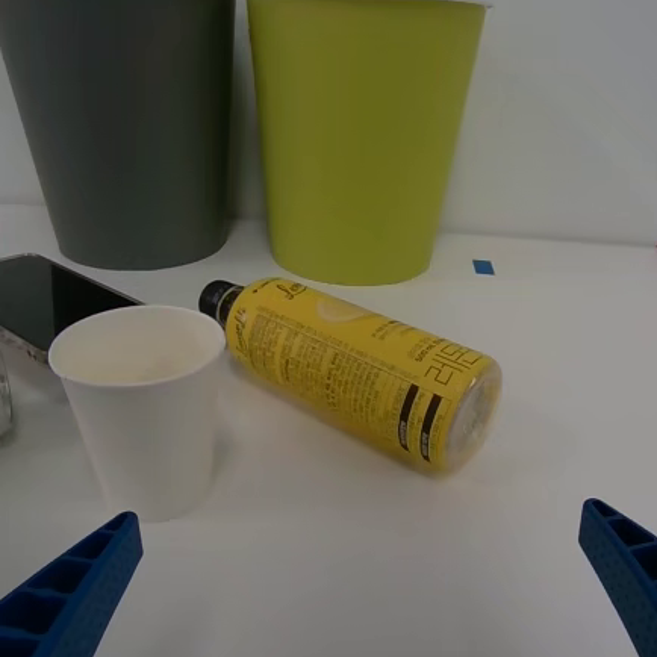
Query: Someone behind the camera is looking at the white paper cup. Which way should they turn their head to see the yellow bottle seen at (424, 401), right or left?
[A] left
[B] right
Result: B
Query: Placing cropped thumbnails of the yellow bottle seen at (424, 401) and the white paper cup side by side in their original left-to-right order, which would be at the right end, the yellow bottle seen at (424, 401) or the white paper cup?
[A] the yellow bottle
[B] the white paper cup
Result: A
